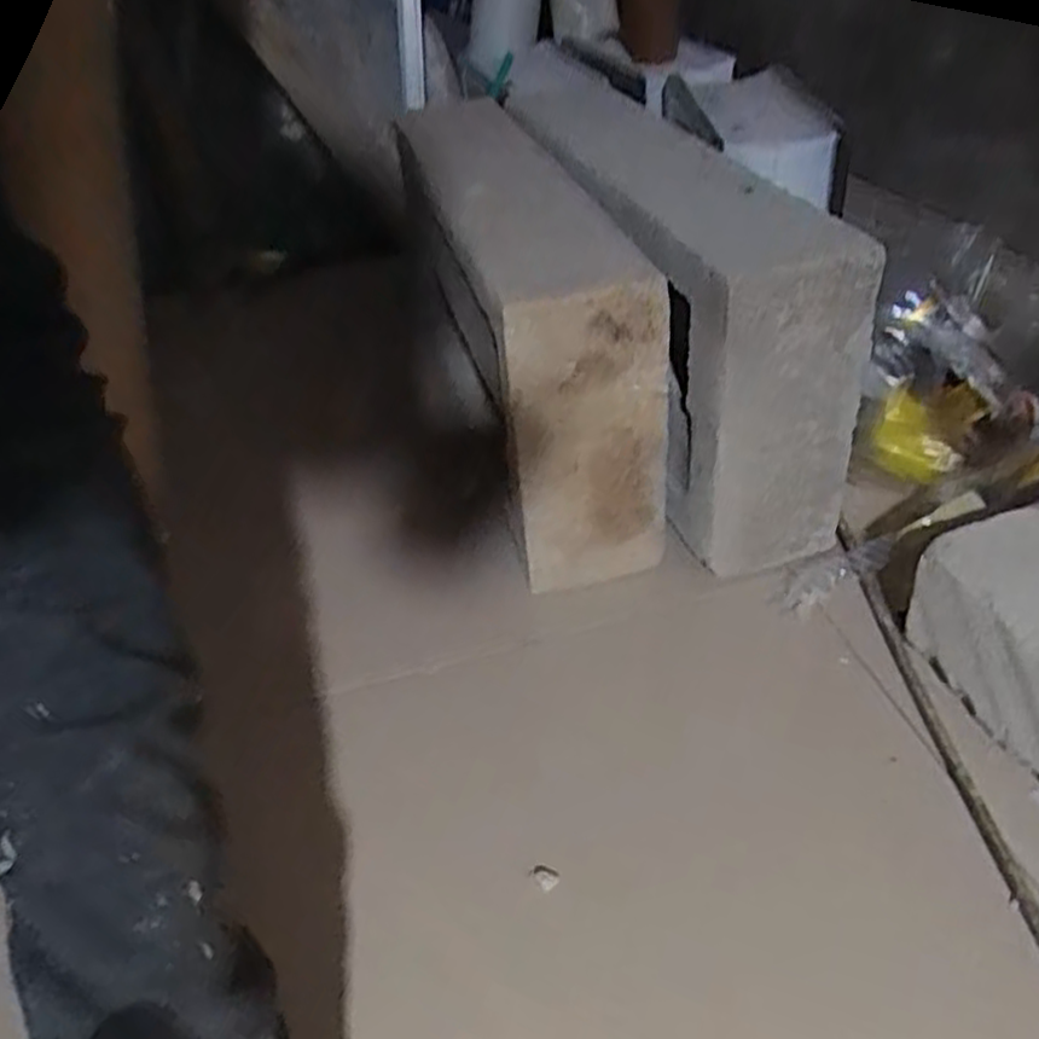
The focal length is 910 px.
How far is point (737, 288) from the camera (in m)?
0.58
